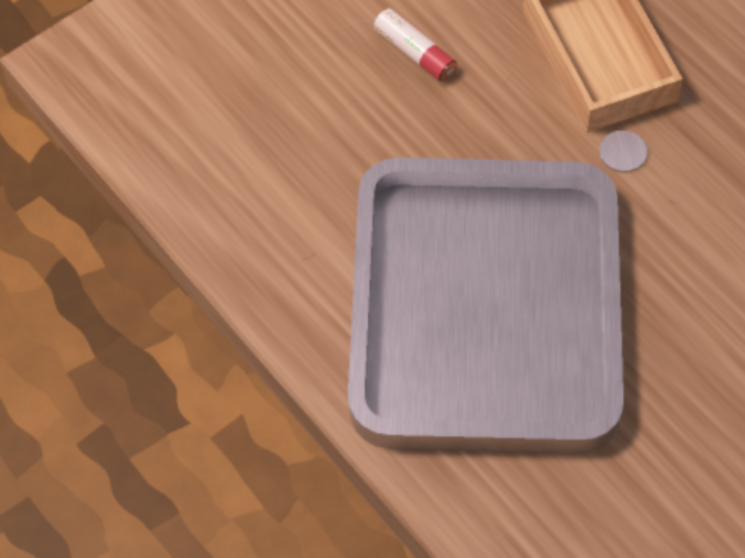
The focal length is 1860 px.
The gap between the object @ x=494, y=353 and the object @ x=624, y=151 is 0.5 inches.
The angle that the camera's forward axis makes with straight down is 28°.
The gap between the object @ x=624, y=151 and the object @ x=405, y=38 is 3.5 inches.
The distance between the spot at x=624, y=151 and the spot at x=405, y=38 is 5.3 inches.
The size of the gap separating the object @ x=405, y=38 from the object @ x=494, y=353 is 2.2 inches.
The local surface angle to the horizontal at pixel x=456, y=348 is 0°.
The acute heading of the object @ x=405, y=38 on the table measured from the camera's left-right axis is 45°.
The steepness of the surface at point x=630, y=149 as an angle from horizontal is 0°.
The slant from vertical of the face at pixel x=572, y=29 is 90°.
